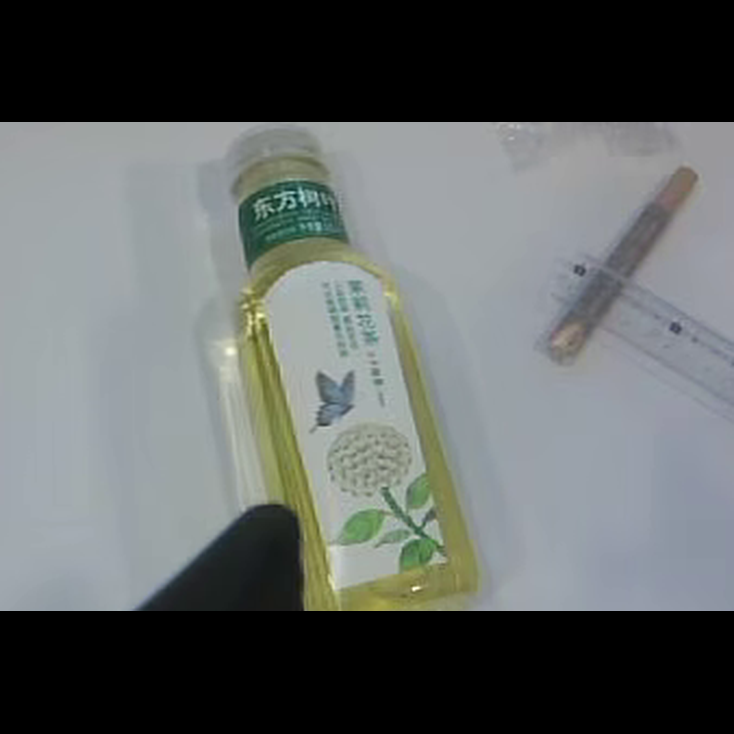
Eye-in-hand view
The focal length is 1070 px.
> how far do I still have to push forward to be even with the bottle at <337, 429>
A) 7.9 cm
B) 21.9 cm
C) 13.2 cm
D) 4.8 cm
B) 21.9 cm
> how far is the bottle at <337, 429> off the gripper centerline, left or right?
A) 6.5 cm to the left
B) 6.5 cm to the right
A) 6.5 cm to the left
